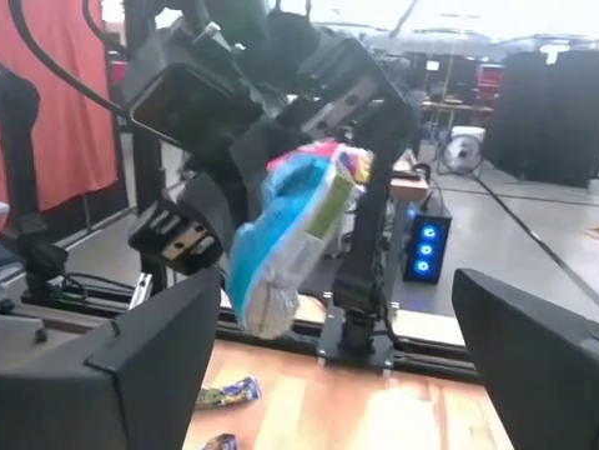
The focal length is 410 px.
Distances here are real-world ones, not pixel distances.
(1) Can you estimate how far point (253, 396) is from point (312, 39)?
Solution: 0.49 metres
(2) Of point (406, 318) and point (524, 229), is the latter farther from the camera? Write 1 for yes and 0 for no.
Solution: 1
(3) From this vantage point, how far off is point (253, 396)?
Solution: 0.59 metres
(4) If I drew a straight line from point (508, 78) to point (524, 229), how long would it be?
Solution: 2.56 metres
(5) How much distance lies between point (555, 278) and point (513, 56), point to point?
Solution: 3.69 metres
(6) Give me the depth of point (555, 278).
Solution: 3.05 metres
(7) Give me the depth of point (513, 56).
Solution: 5.40 metres
